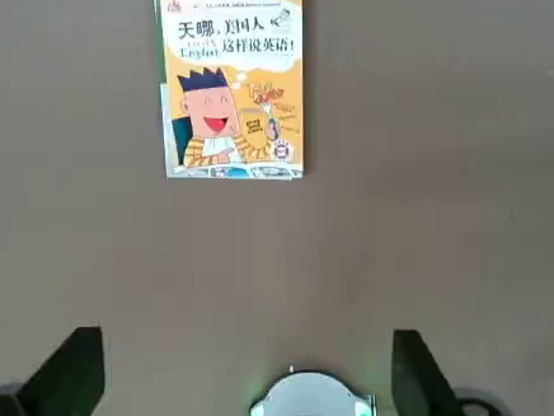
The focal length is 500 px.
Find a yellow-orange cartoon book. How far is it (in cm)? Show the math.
Pixel: (230, 45)
Opposite edges: (160, 86), (301, 84)
Apparent span = √((301 - 160)² + (86 - 84)²) = 141 px
Real span ≈ 18.4 cm
Depth = focal length · real span / apparent span = 500 · 18.4 / 141 = 65.2 cm
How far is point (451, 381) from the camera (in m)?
0.762
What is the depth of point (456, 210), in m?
0.680
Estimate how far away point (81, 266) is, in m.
0.754
